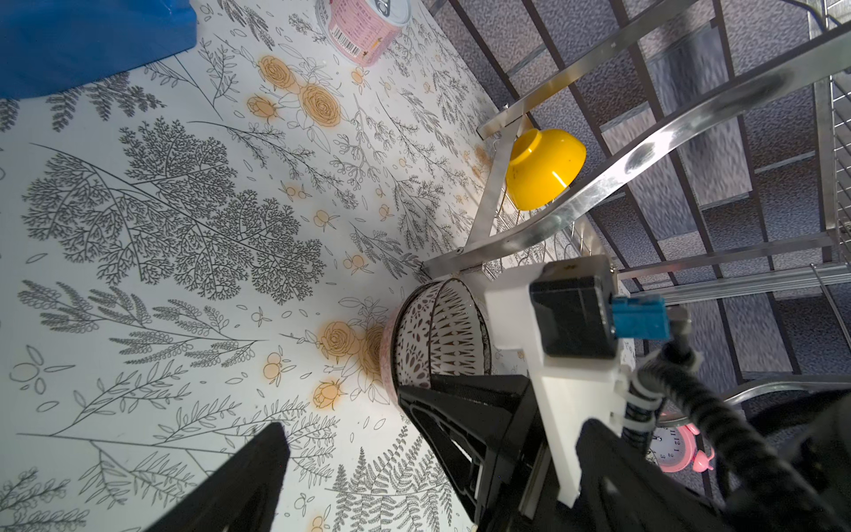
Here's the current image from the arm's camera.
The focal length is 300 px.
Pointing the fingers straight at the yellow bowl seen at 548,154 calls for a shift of 14.4 cm right and 3.6 cm up.
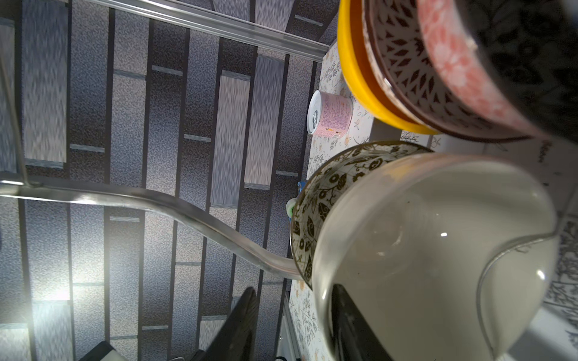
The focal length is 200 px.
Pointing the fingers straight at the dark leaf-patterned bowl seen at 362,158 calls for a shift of 4.4 cm right and 4.3 cm up.
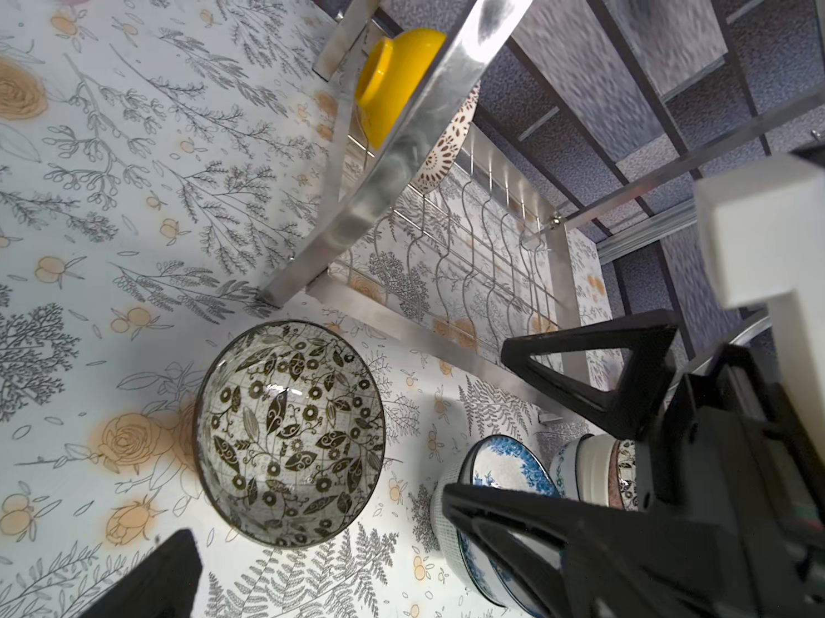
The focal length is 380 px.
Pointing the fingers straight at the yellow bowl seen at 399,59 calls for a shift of 1.8 cm right and 13.5 cm up.
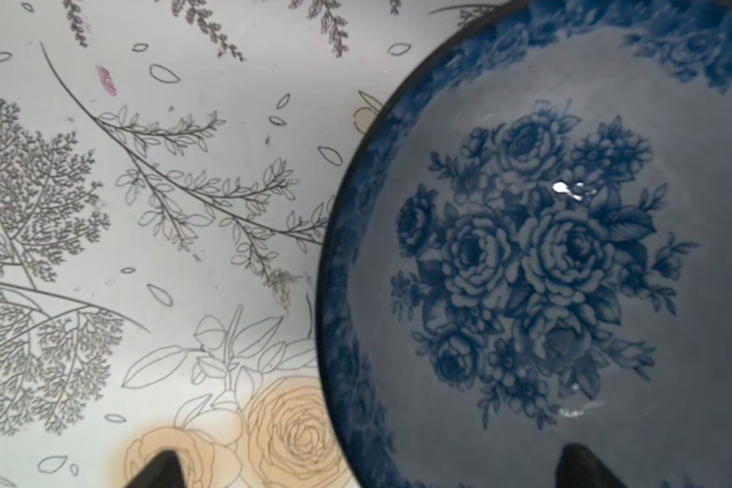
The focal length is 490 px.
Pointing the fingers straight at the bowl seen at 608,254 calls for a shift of 6.6 cm right and 1.5 cm up.
